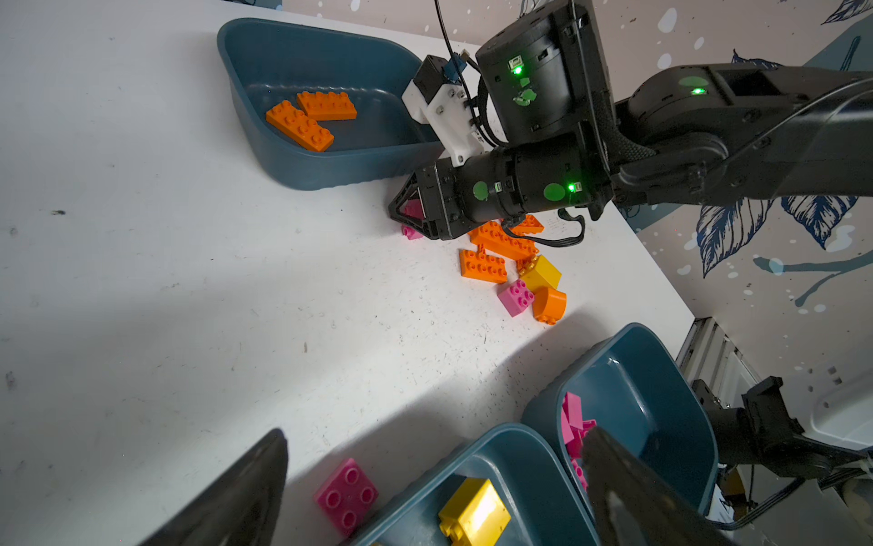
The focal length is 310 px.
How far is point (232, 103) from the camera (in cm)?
32.2
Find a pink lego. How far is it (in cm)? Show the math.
Location: (347, 494)
Edges: (328, 480), (366, 514)
Size in the image = sqrt((366 - 328)**2 + (514 - 480)**2) = 51 px
True size ~ 3.4 cm
Depth = focal length * true size / size in the image = 310 * 3.4 / 51 = 20.7 cm
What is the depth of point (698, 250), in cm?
63.1
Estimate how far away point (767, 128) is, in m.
0.161
